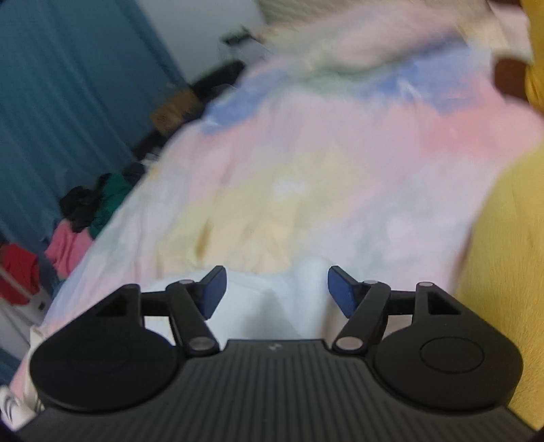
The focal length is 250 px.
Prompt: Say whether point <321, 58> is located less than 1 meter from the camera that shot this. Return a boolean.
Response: True

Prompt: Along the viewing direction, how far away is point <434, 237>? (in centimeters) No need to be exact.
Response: 19 centimeters.

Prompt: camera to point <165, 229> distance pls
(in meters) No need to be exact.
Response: 0.40 meters.

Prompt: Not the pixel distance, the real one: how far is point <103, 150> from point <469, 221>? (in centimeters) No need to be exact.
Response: 177 centimeters.

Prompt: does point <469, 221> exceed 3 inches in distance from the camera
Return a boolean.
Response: True

